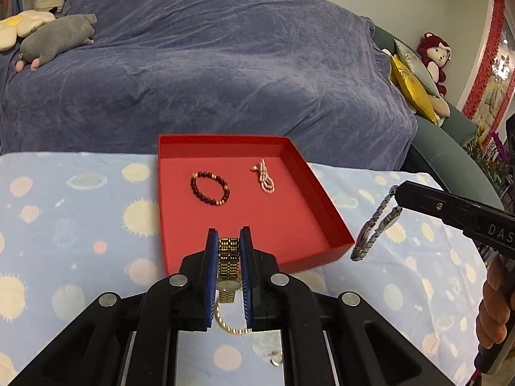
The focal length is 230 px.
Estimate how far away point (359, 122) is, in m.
0.911
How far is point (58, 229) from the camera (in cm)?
24.9
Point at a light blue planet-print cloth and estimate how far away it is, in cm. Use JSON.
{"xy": [44, 233], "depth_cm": 23.7}
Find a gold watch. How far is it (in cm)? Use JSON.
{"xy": [228, 262], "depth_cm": 10.8}
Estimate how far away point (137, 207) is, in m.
0.308
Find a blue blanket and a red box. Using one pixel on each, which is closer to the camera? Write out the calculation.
Blue blanket: at (195, 50), depth ≈ 91.8 cm
Red box: at (295, 223), depth ≈ 34.2 cm
Compare the depths: 34.2 < 91.8
Closer to the camera: red box
